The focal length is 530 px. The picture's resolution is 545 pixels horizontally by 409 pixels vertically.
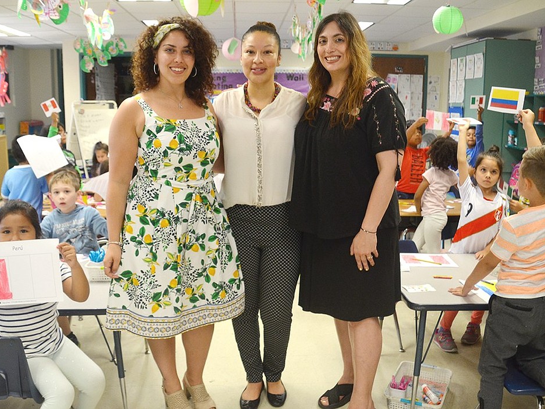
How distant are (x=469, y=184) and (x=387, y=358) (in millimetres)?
1092

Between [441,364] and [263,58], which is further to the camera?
[441,364]

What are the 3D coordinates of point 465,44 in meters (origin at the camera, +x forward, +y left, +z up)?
(8.16, -2.93, 2.44)

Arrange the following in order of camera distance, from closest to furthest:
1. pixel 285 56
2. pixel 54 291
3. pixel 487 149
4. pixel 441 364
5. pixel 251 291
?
pixel 54 291 → pixel 251 291 → pixel 441 364 → pixel 487 149 → pixel 285 56

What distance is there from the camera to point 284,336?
2.33 m

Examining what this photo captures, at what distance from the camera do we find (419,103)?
1068 cm

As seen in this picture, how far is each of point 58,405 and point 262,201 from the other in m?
1.07

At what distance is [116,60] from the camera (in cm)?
1144

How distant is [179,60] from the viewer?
6.34 ft

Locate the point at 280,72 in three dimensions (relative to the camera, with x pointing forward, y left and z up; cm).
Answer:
(1029, -15, 256)

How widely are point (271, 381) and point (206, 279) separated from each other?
27.1 inches

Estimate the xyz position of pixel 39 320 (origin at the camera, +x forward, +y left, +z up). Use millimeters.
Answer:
(2015, 899, -446)

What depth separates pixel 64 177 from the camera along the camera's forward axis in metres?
3.11

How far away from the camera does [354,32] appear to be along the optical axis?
1968mm

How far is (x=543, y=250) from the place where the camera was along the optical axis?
2.07 meters

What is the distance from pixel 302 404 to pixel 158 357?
764 millimetres

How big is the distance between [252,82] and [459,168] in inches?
56.6

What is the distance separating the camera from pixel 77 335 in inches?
132

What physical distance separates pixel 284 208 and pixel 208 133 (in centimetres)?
44

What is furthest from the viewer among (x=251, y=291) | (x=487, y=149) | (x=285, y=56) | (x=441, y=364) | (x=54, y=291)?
(x=285, y=56)

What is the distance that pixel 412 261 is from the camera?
2.73 meters

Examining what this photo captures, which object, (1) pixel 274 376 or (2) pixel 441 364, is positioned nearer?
(1) pixel 274 376

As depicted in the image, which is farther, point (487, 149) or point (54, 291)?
point (487, 149)
